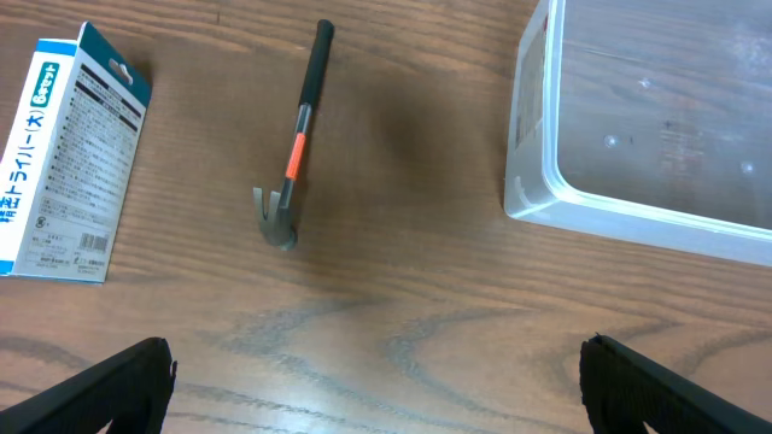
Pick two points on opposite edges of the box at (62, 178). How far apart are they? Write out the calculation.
Real size ~ 14.5 cm
Edges: (38, 276), (99, 34)
Apparent size = sqrt((99 - 38)**2 + (276 - 34)**2) = 250 px
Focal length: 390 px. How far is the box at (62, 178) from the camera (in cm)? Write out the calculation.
Depth = focal length * real size / apparent size = 390 * 14.5 / 250 = 22.6 cm
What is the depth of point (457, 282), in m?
0.284
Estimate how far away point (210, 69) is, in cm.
30.5
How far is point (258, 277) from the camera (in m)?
0.274
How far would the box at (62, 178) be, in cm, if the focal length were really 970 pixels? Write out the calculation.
Depth = focal length * real size / apparent size = 970 * 14.5 / 250 = 56.3 cm
